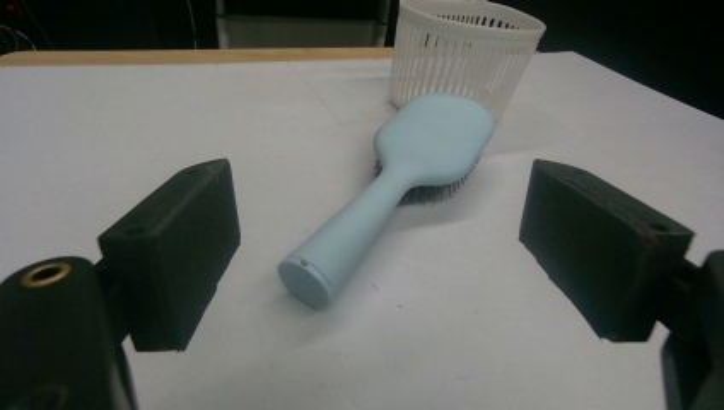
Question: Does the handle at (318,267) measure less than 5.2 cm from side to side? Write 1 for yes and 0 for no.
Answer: 1

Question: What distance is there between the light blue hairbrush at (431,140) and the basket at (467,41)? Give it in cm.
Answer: 10.6 cm

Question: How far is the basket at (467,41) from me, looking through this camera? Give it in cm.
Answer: 30.1 cm

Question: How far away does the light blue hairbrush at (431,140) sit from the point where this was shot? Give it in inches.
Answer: 10.1 in

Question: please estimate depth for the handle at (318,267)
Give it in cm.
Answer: 16.8 cm

